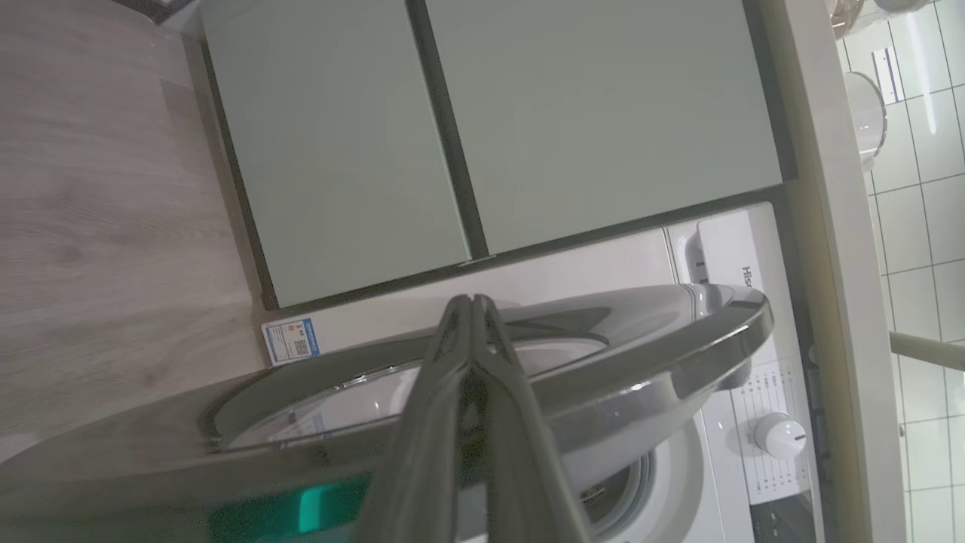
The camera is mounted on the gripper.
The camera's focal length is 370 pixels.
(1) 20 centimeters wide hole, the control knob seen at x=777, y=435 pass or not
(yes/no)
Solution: yes
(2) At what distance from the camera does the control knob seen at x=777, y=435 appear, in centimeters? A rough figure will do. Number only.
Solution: 46
